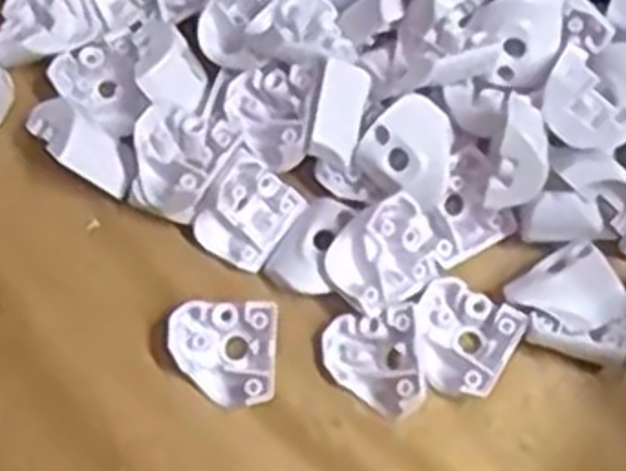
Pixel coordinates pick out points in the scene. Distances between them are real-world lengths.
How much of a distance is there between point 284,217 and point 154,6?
0.09 m

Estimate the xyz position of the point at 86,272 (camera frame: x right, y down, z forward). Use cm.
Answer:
(-7.2, 1.2, 37.3)

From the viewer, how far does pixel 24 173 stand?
0.39 meters

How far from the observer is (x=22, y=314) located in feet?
1.21

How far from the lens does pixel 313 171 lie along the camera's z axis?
373 mm

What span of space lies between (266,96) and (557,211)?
100 millimetres

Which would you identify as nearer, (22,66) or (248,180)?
(248,180)

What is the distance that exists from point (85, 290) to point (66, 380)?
0.094 ft

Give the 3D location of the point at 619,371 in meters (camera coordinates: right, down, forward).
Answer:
(0.098, 0.043, 0.365)

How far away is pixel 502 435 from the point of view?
0.35 m

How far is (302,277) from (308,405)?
0.04m

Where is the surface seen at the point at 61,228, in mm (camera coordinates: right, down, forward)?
(-82, -3, 380)

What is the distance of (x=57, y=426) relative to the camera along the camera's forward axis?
0.36 meters

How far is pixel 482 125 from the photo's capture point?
14.65 inches

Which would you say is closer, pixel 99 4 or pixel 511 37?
pixel 511 37

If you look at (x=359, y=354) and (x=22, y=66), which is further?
(x=22, y=66)

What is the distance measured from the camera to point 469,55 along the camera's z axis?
35.6 centimetres

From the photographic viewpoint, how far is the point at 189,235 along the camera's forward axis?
374 millimetres

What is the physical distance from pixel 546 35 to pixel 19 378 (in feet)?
0.65

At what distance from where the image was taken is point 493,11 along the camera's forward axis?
0.37 m

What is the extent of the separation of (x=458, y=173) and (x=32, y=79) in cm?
15.2
